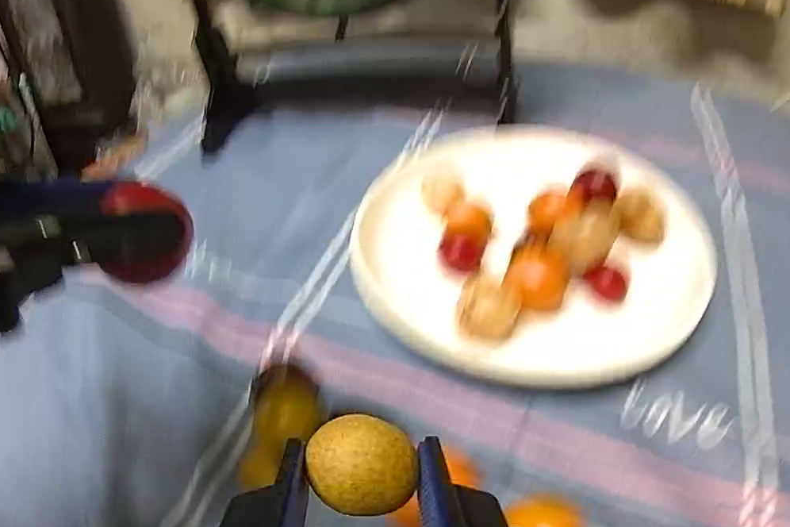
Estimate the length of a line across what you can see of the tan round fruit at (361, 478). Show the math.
Physical span ≈ 2.4 cm
Edges: (361, 414), (361, 515)
Span in pixels = 515 − 414 = 101 px
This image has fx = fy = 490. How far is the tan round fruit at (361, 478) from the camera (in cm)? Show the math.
Distance = focal length × physical span ÷ span in pixels = 490 × 2.4 ÷ 101 = 11.6 cm
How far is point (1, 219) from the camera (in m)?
0.140
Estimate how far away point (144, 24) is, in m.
1.289
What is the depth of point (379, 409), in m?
0.282
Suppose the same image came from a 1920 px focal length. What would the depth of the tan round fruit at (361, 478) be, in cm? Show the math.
Distance = focal length × physical span ÷ span in pixels = 1920 × 2.4 ÷ 101 = 45.6 cm
